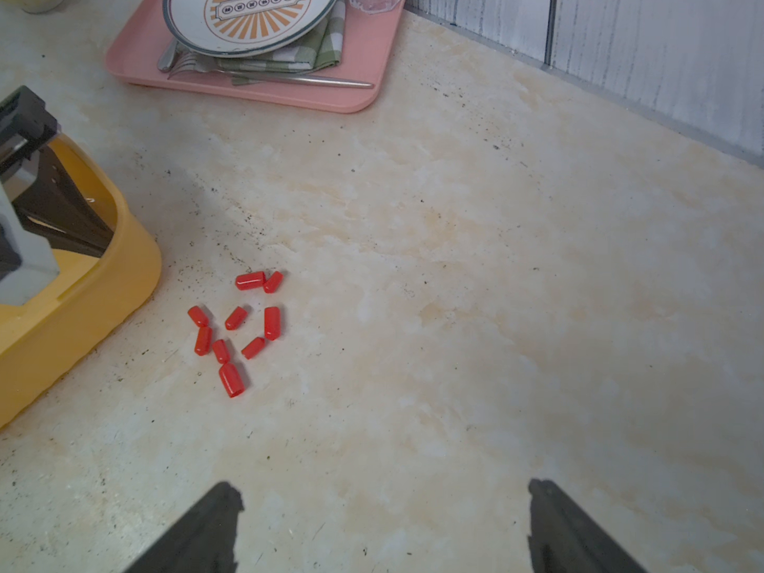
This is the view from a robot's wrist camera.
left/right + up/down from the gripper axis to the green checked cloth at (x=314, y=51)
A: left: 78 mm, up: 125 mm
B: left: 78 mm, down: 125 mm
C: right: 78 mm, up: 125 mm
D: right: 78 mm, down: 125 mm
A: left: 78 mm, up: 125 mm
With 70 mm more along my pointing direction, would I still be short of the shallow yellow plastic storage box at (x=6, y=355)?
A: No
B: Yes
B: Yes
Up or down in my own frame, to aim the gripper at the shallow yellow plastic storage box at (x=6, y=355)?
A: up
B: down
B: down
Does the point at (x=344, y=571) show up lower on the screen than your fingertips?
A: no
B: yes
B: yes
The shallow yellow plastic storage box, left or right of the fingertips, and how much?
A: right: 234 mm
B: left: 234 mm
B: left: 234 mm
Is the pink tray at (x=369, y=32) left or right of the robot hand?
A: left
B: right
A: left
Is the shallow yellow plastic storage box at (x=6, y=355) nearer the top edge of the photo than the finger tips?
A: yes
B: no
A: yes
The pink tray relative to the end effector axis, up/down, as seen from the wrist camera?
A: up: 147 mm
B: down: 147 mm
A: up: 147 mm
